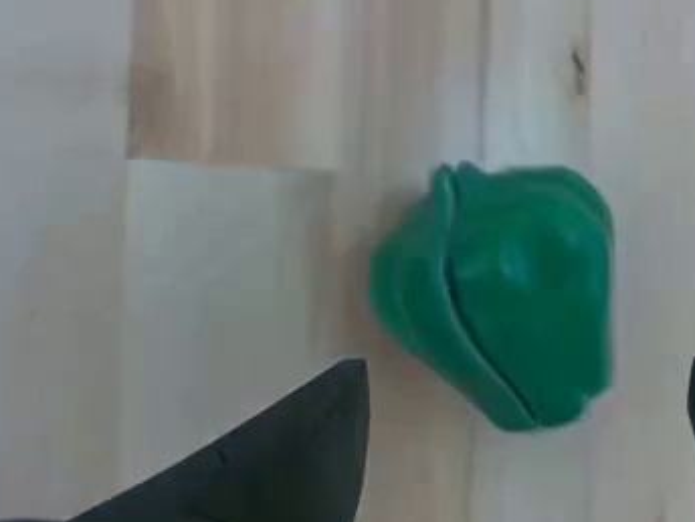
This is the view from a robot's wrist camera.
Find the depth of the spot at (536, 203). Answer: Seen from the camera, the spot at (536, 203) lies at a depth of 11.7 centimetres.
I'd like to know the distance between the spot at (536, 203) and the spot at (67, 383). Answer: Taking depth into account, the spot at (536, 203) and the spot at (67, 383) are 10.5 centimetres apart.
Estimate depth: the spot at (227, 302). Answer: The depth at the spot at (227, 302) is 15.3 centimetres.
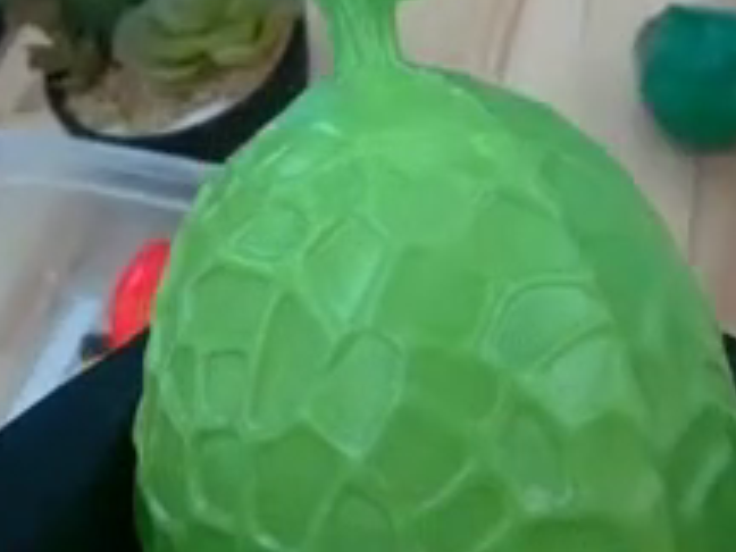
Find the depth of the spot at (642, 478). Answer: Seen from the camera, the spot at (642, 478) lies at a depth of 7.0 centimetres.
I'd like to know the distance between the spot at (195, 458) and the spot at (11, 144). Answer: Taking depth into account, the spot at (195, 458) and the spot at (11, 144) are 32.8 centimetres apart.
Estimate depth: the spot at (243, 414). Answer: The depth at the spot at (243, 414) is 7.3 centimetres.
